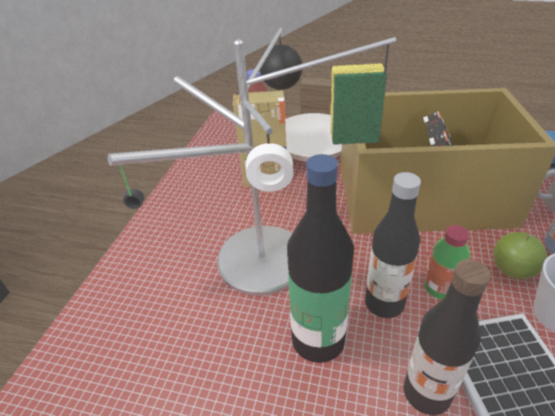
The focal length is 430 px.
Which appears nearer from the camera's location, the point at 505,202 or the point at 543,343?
the point at 543,343

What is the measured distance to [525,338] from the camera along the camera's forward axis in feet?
1.86

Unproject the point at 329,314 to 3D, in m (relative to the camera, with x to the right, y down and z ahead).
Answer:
(0.062, 0.126, 0.504)

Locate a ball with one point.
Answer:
(281, 61)

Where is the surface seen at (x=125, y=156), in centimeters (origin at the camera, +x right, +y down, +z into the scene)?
(-16.3, -5.5, 46.2)

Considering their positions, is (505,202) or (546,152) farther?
(505,202)

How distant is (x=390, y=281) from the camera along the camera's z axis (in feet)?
1.86

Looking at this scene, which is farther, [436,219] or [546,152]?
[436,219]

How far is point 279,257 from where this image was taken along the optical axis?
0.70m

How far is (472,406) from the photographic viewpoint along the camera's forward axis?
1.697 feet

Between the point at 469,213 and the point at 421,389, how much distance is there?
34.8 centimetres

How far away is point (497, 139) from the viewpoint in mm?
800

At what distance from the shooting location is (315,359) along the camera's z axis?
1.868ft

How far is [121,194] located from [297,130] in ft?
5.01

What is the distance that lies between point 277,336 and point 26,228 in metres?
1.92

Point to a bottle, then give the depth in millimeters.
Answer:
(446,260), 591 millimeters

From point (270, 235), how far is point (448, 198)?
306 millimetres

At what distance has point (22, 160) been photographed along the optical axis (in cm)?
245.0

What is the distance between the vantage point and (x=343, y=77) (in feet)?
1.68
